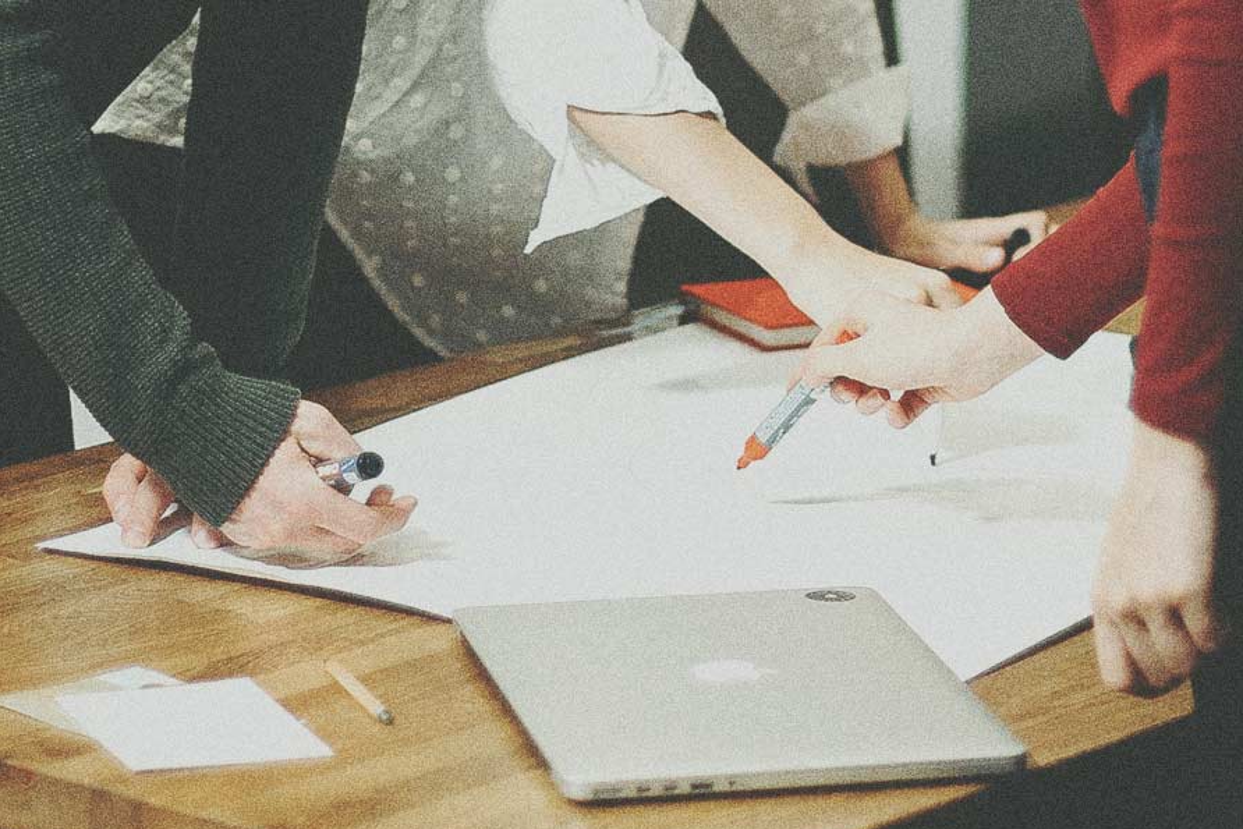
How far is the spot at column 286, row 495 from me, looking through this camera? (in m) about 1.849 m
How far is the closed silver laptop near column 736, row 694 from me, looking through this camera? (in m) about 1.559 m
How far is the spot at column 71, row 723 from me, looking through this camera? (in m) about 1.595 m
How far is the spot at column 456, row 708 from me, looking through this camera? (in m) about 1.612 m
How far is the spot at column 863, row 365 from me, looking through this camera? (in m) about 2.045 m
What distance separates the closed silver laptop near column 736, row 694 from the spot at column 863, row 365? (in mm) about 552 mm
